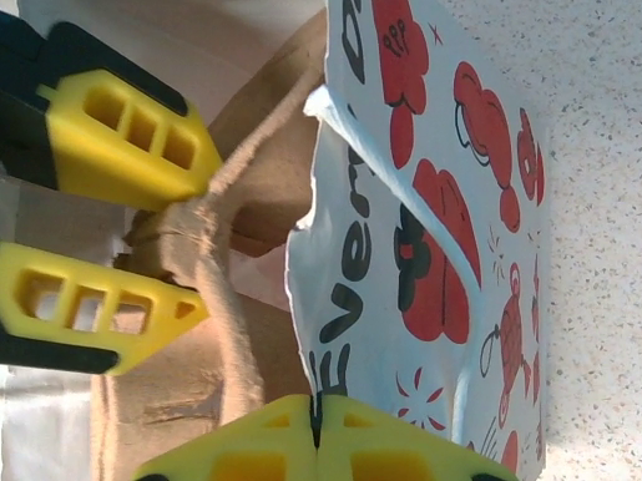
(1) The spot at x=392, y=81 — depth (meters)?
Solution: ~0.131m
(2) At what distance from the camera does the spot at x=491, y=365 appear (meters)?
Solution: ~0.174m
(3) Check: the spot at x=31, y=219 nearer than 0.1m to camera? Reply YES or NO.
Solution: NO
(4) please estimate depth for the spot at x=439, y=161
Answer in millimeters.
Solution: ~148mm
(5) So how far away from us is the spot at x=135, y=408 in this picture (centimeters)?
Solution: ~14.5cm
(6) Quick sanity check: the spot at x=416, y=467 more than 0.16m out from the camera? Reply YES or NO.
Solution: NO
